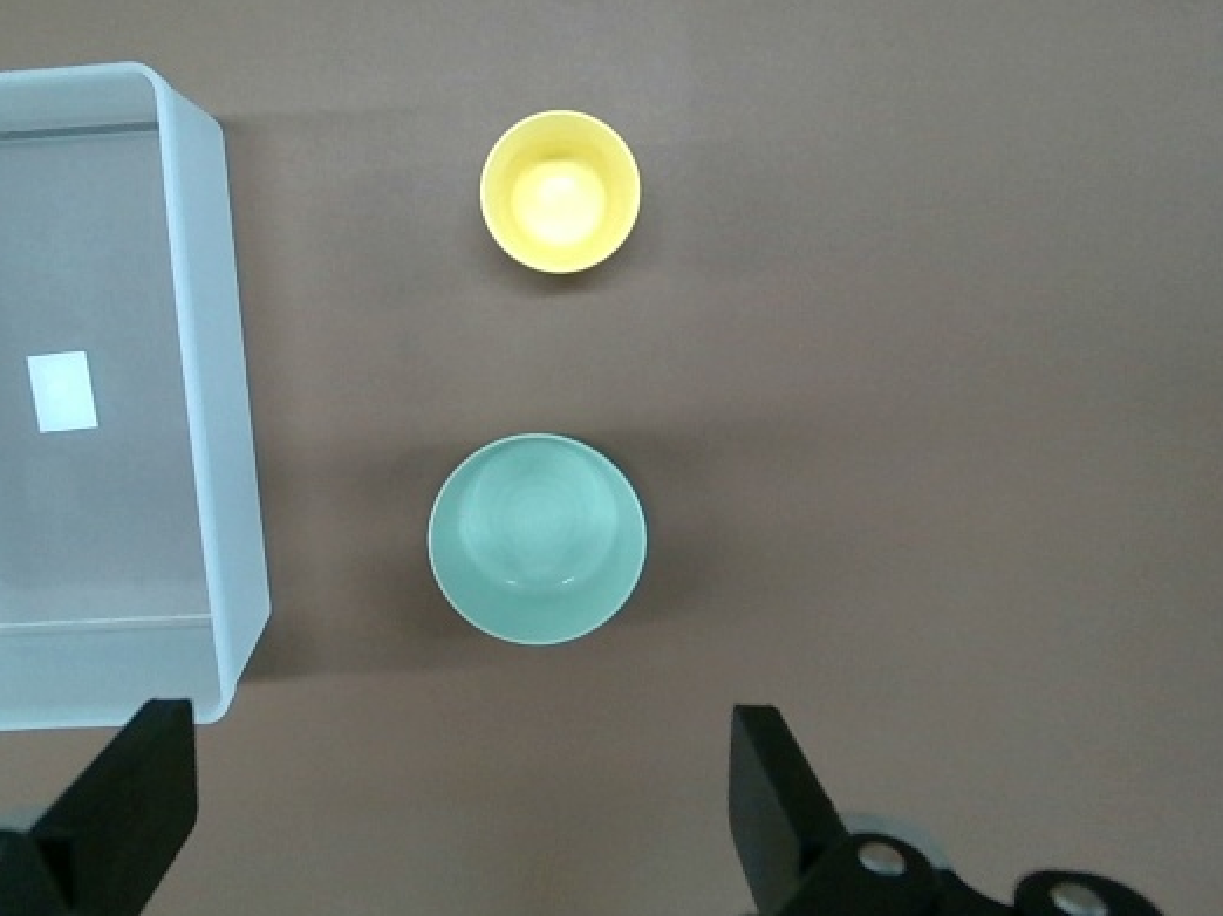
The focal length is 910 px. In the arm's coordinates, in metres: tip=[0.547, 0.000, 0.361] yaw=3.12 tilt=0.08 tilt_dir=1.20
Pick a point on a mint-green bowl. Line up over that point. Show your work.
Mint-green bowl: at (535, 523)
Going straight down, the gripper lands at: (525, 377)
Error right in the picture ≈ 0.004 m
Error up in the picture ≈ -0.089 m
Picture right, in the arm's axes = (cos(yaw), sin(yaw)) = (cos(3.12), sin(3.12)) = (-1.000, 0.022)
Picture up, in the arm's axes = (-sin(yaw), cos(yaw)) = (-0.022, -1.000)
Move = error right * picture right + error up * picture up = 0.004 * (-1.000, 0.022) + (-0.089) * (-0.022, -1.000) = (-0.002, 0.089) m
Target = tip + move = (0.547, 0.000) + (-0.002, 0.089) = (0.545, 0.089) m
Distance to move = sqrt((-0.002)^2 + 0.089^2) = 0.089 m
Lined up before moving (within 0.02 m)? 0.089 >= 0.02, so no
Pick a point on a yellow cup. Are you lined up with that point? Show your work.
Yellow cup: at (561, 188)
Going straight down, the gripper lands at: (525, 377)
Error right in the picture ≈ 0.022 m
Error up in the picture ≈ 0.107 m
Picture right, in the arm's axes = (cos(yaw), sin(yaw)) = (cos(3.12), sin(3.12)) = (-1.000, 0.022)
Picture up, in the arm's axes = (-sin(yaw), cos(yaw)) = (-0.022, -1.000)
Move = error right * picture right + error up * picture up = 0.022 * (-1.000, 0.022) + 0.107 * (-0.022, -1.000) = (-0.024, -0.107) m
Target = tip + move = (0.547, 0.000) + (-0.024, -0.107) = (0.523, -0.107) m
Distance to move = sqrt((-0.024)^2 + (-0.107)^2) = 0.110 m
Lined up (within 0.02 m)? 0.110 >= 0.02, so no
